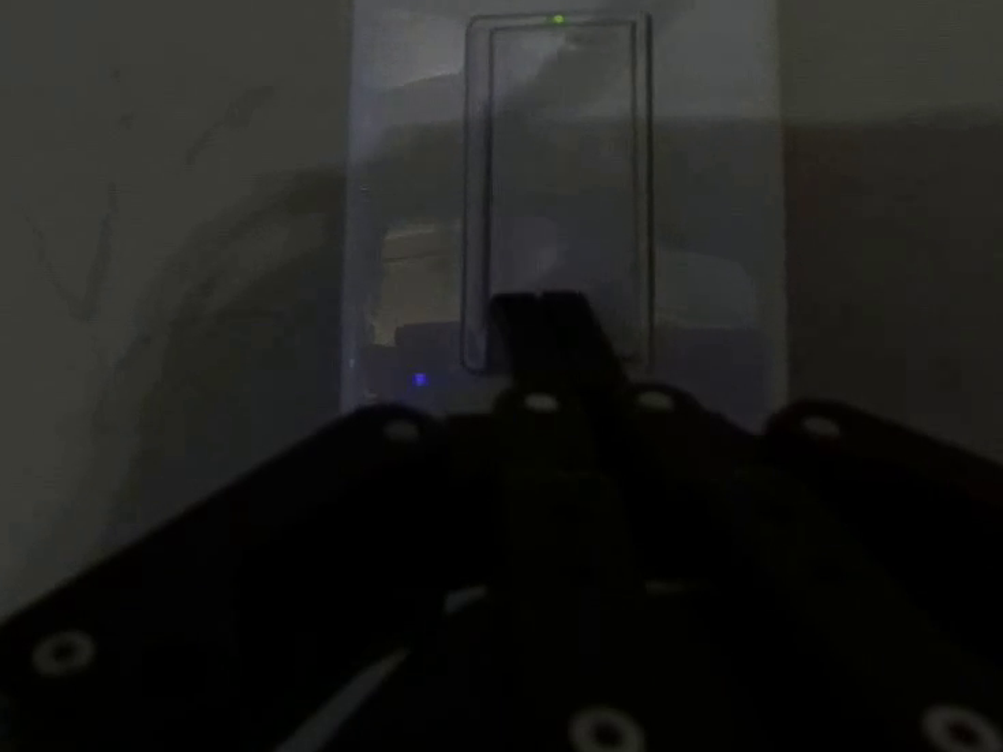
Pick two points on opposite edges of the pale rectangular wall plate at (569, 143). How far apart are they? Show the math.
Physical span ≈ 7.9 cm
Edge pixels: (350, 147), (781, 147)
Span in pixels = 781 - 350 = 431 px
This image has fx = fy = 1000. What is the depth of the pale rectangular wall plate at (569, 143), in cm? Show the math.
Distance = focal length · physical span / span in pixels = 1000 · 7.9 / 431 = 18.3 cm
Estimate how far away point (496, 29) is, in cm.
19.3
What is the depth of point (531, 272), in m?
0.18
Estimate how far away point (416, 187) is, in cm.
19.1
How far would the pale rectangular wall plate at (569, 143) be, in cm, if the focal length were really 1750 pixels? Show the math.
Distance = focal length · physical span / span in pixels = 1750 · 7.9 / 431 = 32.1 cm
